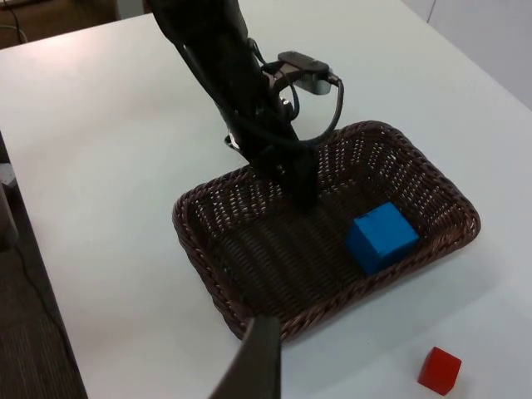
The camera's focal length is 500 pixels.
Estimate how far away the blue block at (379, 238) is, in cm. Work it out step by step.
Physical span ≈ 7.2 cm
Edge pixels: (351, 254), (409, 223)
Span in pixels = √((409 − 351)² + (254 − 223)²) = 66 px
Distance from the camera = focal length × physical span / span in pixels = 500 × 7.2 / 66 = 54.5 cm
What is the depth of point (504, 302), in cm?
55.9
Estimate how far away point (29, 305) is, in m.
1.361
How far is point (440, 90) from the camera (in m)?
0.766
